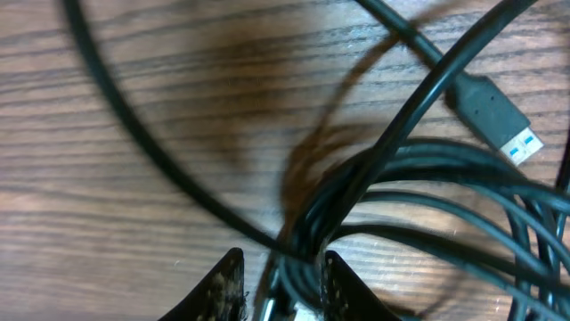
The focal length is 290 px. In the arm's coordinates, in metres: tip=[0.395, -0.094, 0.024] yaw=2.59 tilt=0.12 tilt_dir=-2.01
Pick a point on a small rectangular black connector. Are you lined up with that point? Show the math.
Small rectangular black connector: pixel (487, 111)
Going straight down, the gripper lands at: (284, 213)
Offset right in the picture ≈ 0.074 m
Offset up in the picture ≈ 0.046 m
Picture right, in the arm's axes = (cos(yaw), sin(yaw)) = (cos(2.59), sin(2.59)) = (-0.852, 0.524)
Picture up, in the arm's axes = (-sin(yaw), cos(yaw)) = (-0.524, -0.852)
Move = offset right × picture right + offset up × picture up = 0.074 × (-0.852, 0.524) + 0.046 × (-0.524, -0.852) = (-0.087, 0.000) m
Target = tip + move = (0.395, -0.094) + (-0.087, 0.000) = (0.308, -0.094) m
Length of the move = √((-0.087)² + 0.000²) = 0.087 m
Lined up (within 0.02 m)? 0.087 ≥ 0.02, so no
